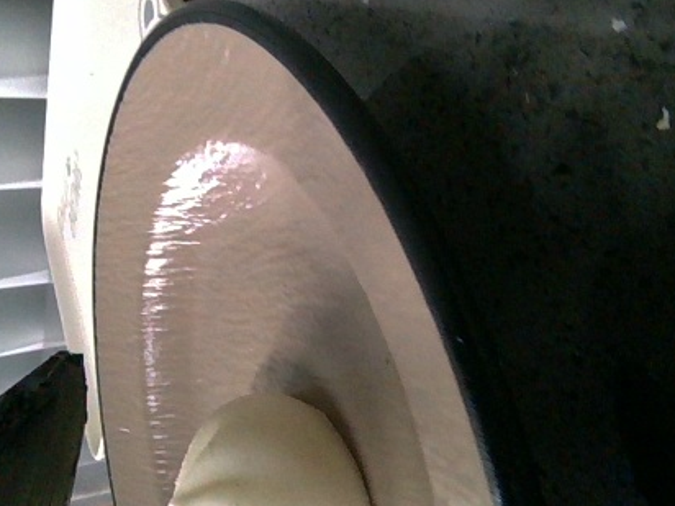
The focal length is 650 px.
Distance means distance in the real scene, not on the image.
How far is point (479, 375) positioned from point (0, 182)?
61.9 cm

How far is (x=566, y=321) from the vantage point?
0.13 meters

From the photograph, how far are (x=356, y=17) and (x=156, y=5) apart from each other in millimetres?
170

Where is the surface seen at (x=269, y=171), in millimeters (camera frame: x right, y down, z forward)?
(-16, -20, 155)

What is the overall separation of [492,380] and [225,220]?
12.5cm

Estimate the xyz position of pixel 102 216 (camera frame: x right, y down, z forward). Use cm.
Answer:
(-8.2, -1.3, 22.1)

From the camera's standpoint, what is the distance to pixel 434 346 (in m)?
0.08

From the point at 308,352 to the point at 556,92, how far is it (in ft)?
0.29

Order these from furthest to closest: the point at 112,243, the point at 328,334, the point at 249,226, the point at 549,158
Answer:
the point at 112,243 → the point at 249,226 → the point at 328,334 → the point at 549,158

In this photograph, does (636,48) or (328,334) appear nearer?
(636,48)

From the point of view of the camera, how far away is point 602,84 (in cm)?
11.3

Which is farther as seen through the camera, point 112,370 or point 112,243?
point 112,370

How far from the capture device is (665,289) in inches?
4.26

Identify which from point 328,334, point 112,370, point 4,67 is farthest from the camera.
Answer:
point 4,67

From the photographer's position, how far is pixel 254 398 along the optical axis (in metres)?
0.16

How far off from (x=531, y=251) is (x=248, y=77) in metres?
0.07

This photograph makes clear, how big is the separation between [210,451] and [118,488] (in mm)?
124

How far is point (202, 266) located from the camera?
0.21 metres

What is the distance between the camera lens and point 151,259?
0.22 metres

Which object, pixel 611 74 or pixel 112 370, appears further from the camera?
pixel 112 370

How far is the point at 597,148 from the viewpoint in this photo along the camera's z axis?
0.378ft

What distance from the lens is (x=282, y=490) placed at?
0.457 ft

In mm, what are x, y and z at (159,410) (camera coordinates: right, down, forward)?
(-66, 58, 240)
